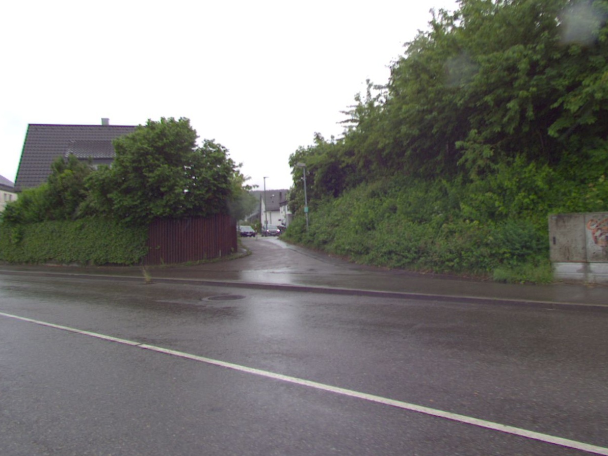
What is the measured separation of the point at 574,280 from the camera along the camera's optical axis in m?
11.6

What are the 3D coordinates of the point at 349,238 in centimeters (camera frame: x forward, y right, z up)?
(1834, 168, -35)

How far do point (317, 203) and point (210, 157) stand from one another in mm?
10792

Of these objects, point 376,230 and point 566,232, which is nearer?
point 566,232

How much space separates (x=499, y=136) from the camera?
50.1 ft

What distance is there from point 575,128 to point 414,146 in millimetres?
4713

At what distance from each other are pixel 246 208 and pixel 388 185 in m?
6.06

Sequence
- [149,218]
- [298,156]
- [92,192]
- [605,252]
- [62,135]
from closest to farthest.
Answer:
[605,252] → [149,218] → [92,192] → [298,156] → [62,135]

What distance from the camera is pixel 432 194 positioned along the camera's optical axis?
56.4 feet

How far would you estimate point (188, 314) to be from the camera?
19.1 metres

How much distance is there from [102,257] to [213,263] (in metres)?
4.50

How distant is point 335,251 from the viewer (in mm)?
18959

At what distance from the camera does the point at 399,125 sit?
1862 cm

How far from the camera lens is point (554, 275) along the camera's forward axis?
1163 centimetres

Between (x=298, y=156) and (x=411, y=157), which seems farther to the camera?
(x=298, y=156)

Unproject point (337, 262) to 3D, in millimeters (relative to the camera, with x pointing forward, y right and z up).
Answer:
(18067, 1205, -1188)

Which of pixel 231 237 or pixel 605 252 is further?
pixel 231 237

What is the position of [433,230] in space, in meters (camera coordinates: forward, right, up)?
(14.75, 3.82, -0.06)

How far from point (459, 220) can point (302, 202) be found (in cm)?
1680

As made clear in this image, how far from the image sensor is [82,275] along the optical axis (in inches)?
818

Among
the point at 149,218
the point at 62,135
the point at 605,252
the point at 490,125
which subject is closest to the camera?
the point at 605,252

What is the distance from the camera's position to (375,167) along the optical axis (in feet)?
71.9

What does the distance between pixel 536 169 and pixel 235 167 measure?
11.1 metres
